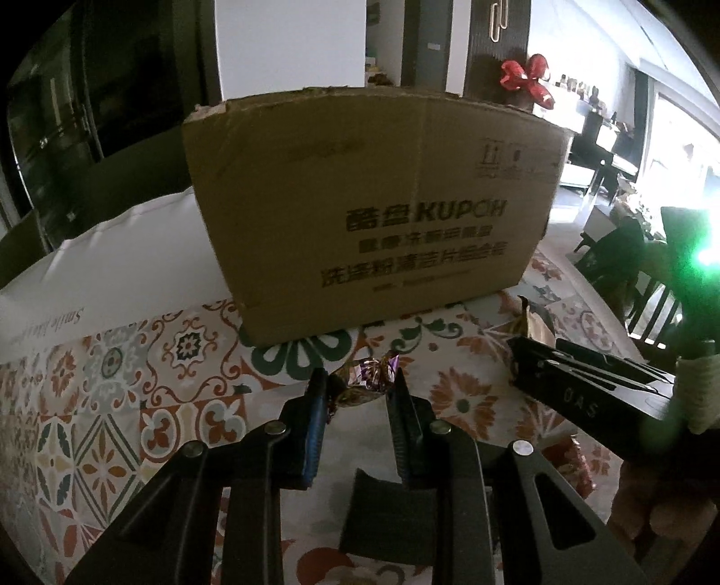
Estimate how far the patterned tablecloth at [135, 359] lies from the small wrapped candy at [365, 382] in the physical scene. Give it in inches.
They're about 8.1 inches apart.

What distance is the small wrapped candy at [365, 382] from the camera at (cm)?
Maybe 10.4 centimeters.

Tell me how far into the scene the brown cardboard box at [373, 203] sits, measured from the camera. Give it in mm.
125 millimeters.

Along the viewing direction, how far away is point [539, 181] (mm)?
Looks like 138 millimeters.

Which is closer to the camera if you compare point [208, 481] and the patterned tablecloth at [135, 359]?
Point [208, 481], by the look of it.

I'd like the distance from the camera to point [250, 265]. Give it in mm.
It's about 131 millimeters away.

